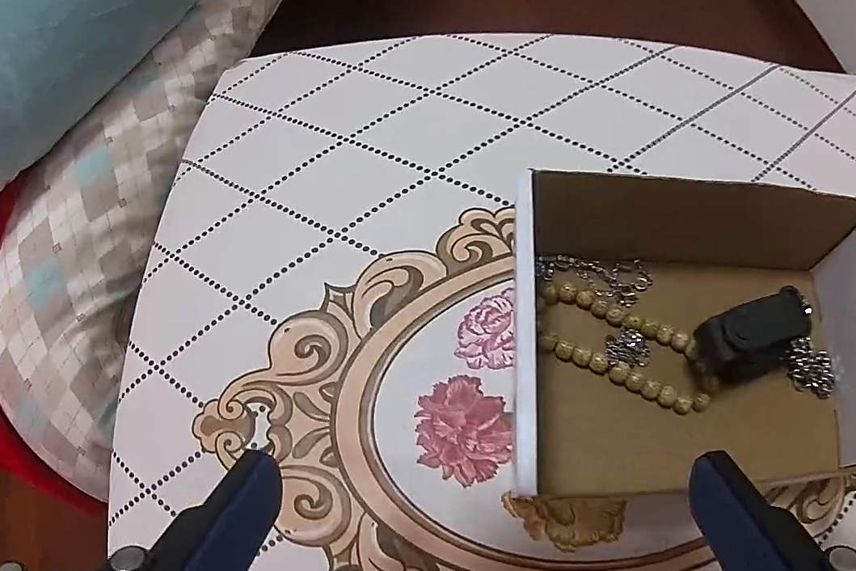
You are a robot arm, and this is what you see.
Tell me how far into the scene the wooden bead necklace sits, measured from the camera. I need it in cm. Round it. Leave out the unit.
22
